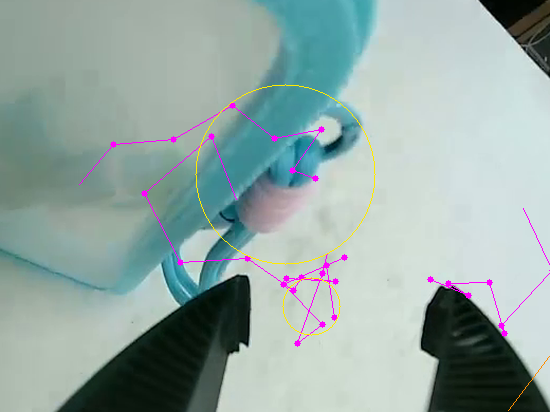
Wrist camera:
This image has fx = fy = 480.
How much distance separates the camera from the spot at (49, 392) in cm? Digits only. 21.0
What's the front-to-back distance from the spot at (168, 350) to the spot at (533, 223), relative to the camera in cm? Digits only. 26.8
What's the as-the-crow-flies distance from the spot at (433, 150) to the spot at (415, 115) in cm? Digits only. 2.8
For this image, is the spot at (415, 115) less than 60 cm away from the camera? Yes.
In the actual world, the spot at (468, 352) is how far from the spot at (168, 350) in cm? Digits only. 6.2
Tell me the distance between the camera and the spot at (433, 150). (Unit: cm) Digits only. 34.5
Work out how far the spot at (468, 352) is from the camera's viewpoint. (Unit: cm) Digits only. 9.8
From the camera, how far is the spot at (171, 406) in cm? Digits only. 8.5
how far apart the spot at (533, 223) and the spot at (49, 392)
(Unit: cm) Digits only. 34.5
